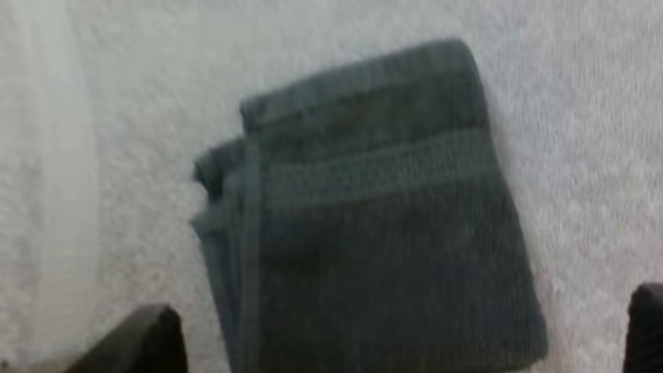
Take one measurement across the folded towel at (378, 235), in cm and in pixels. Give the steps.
True size ≈ 15.2 cm
Edges: (211, 281), (512, 200)
Size in the image = √((512 − 211)² + (281 − 200)²) = 312 px
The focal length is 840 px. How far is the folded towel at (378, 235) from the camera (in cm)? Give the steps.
Depth = focal length × true size ÷ size in the image = 840 × 15.2 ÷ 312 = 40.9 cm
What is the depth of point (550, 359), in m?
0.384
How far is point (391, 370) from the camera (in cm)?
37.4
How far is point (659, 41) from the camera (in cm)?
41.1
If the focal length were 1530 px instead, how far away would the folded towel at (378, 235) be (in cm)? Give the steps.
Depth = focal length × true size ÷ size in the image = 1530 × 15.2 ÷ 312 = 74.5 cm
